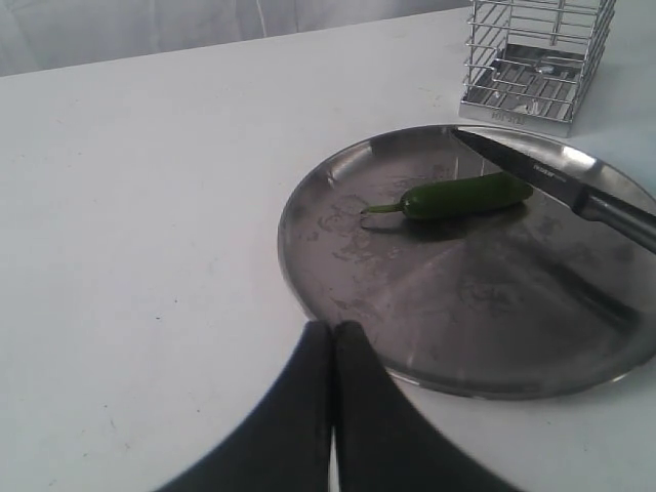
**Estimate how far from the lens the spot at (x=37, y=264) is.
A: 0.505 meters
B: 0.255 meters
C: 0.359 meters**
C: 0.359 meters

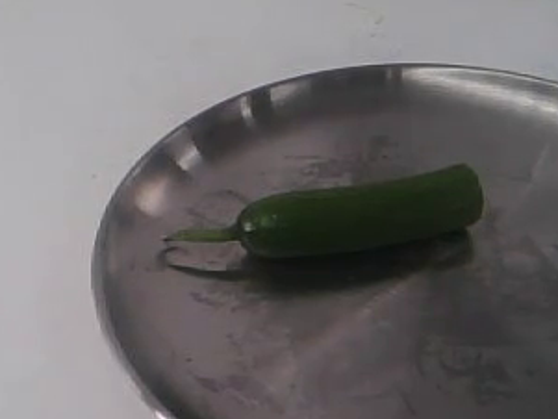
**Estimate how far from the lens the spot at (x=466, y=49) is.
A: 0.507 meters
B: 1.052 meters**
A: 0.507 meters

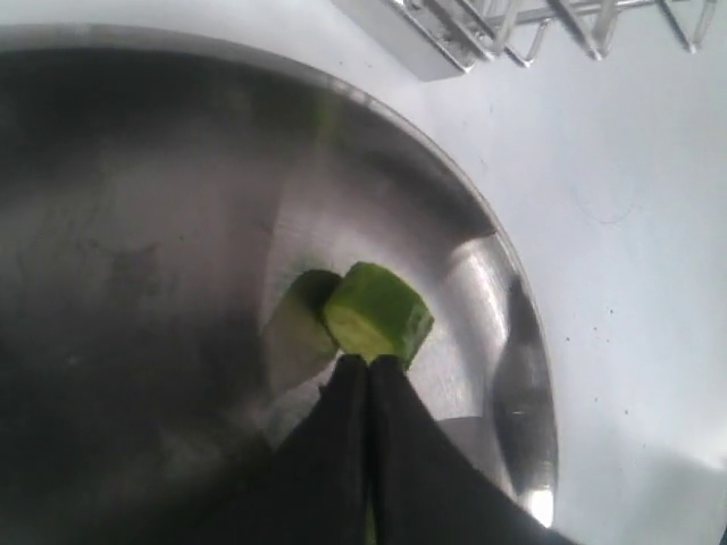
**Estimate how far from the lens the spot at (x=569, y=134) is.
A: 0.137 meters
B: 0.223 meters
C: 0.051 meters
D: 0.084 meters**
B: 0.223 meters

